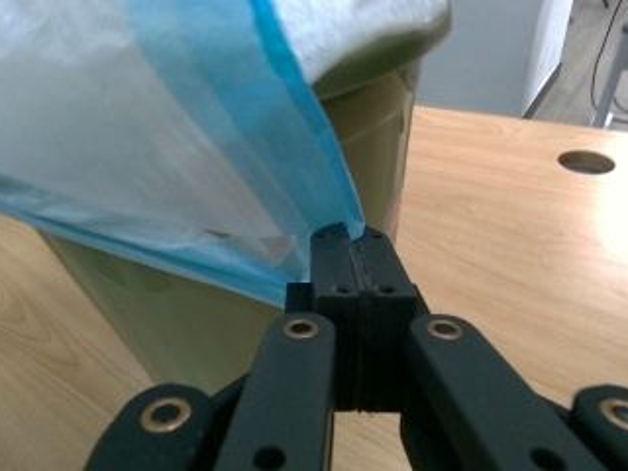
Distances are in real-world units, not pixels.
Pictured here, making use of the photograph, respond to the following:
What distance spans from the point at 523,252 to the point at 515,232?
2.5 cm

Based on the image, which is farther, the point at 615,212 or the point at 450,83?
the point at 450,83

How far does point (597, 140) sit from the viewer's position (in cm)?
45.9

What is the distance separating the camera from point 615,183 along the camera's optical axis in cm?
39.3

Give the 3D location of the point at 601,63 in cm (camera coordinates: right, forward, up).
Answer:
(152.5, 226.4, 91.2)

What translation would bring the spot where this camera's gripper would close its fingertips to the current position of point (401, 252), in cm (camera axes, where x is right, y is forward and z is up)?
(6.4, 23.7, -0.7)

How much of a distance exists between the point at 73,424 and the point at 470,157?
16.58 inches

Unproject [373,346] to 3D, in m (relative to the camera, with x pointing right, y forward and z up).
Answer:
(0.011, 0.080, -0.021)

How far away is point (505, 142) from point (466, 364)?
47.4 centimetres

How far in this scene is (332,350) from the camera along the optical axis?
0.065 m

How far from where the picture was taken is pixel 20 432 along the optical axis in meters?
0.255

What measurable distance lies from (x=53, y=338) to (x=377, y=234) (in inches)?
11.73

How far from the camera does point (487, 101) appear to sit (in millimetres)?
1777

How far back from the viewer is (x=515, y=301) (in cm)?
29.6

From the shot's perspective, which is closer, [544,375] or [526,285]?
[544,375]

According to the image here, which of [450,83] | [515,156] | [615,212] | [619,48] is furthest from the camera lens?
[450,83]

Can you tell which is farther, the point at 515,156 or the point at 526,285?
the point at 515,156

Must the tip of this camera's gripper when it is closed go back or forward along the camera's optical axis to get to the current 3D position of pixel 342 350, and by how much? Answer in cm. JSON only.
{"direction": "back", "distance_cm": 3.2}

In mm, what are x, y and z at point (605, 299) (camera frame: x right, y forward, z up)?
(197, 289, -43)

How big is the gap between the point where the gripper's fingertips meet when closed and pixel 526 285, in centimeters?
24.3

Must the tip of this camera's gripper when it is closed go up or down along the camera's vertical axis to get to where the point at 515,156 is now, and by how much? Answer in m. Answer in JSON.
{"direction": "up", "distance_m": 0.090}

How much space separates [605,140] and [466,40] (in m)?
1.429

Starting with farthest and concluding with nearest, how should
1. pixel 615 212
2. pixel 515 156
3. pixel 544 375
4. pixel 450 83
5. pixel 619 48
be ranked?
pixel 450 83 → pixel 619 48 → pixel 515 156 → pixel 615 212 → pixel 544 375

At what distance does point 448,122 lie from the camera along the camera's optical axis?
53.3 centimetres

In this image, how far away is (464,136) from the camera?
0.500m

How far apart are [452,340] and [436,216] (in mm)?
327

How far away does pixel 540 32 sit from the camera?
5.312 ft
